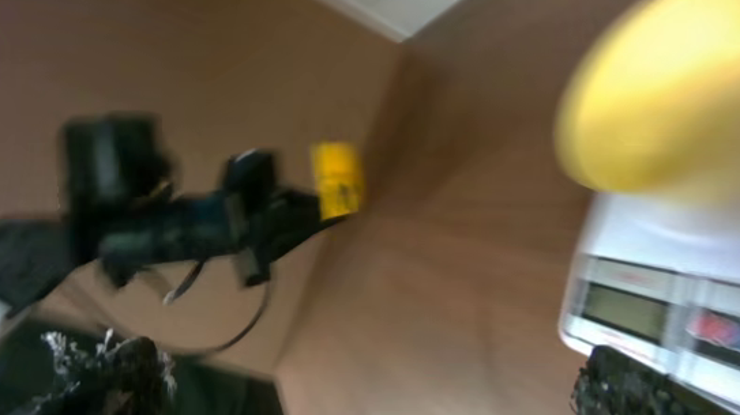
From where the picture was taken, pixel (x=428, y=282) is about 51.2 cm away.
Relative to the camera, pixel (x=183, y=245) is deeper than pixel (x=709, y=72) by 12.5 cm.
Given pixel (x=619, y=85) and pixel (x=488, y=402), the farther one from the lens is pixel (x=488, y=402).
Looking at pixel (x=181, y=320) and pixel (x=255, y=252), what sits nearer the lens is pixel (x=255, y=252).
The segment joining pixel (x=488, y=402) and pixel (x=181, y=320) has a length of 73.5 cm.
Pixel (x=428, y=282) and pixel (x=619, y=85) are 30.7 cm apart.
